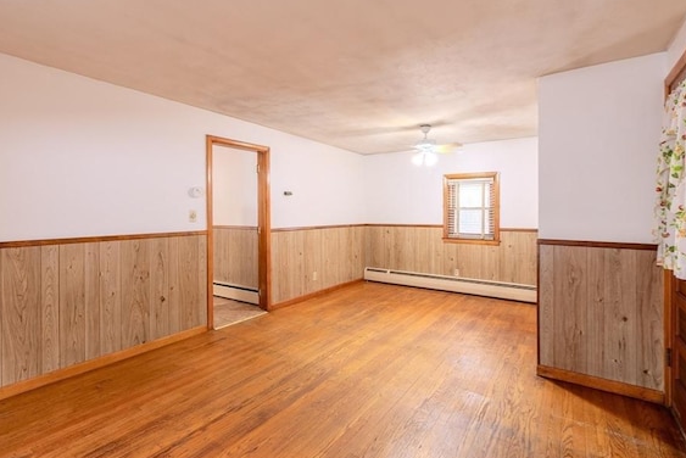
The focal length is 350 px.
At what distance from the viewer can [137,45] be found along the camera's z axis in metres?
2.41

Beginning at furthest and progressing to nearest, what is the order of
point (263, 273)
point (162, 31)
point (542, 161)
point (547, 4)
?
1. point (263, 273)
2. point (542, 161)
3. point (162, 31)
4. point (547, 4)

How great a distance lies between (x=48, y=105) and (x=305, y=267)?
3.50 m

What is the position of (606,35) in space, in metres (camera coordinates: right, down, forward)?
(1.69, -1.23, 2.20)

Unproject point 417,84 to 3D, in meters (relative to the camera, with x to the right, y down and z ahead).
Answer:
(0.66, -1.28, 3.07)

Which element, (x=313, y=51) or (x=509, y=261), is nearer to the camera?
(x=313, y=51)

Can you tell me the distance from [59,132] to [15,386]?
197cm

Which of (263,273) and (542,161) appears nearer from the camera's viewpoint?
(542,161)

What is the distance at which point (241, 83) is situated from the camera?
3088 mm

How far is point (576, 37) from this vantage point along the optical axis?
87.3 inches

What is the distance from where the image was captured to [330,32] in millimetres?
2201

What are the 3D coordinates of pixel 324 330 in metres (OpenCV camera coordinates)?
(-0.20, 1.16, 3.95)

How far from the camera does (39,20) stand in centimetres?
208

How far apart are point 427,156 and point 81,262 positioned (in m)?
3.87

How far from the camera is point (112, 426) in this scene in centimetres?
222

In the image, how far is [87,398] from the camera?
101 inches

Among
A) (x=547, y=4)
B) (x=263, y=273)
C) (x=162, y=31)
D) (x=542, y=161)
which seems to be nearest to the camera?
(x=547, y=4)

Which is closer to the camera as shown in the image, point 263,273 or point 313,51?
point 313,51

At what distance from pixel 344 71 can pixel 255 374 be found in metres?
2.60

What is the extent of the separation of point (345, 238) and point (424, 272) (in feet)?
4.97

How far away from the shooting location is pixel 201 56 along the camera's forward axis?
101 inches

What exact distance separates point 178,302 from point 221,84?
7.35 ft

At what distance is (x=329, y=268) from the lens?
5.87 metres
